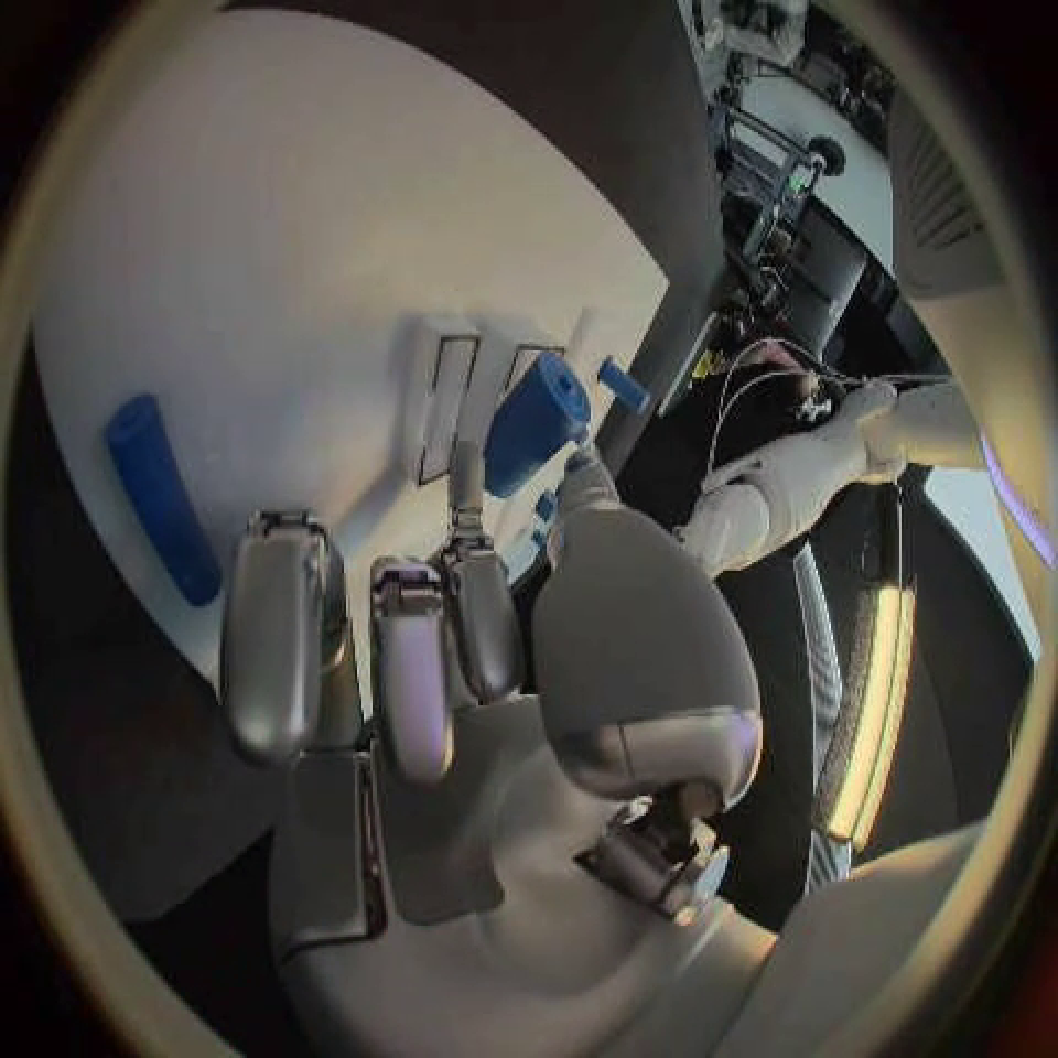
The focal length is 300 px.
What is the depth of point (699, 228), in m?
0.227
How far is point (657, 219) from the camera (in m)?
0.163
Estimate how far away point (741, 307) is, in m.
0.452
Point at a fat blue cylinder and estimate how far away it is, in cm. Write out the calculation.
Location: (549, 408)
Edges: (500, 405), (556, 448)
Size in pixels = √((556 - 500)² + (448 - 405)²) = 71 px
Physical size ≈ 3.0 cm
Distance from the camera = focal length × physical size / size in pixels = 300 × 3.0 / 71 = 12.7 cm
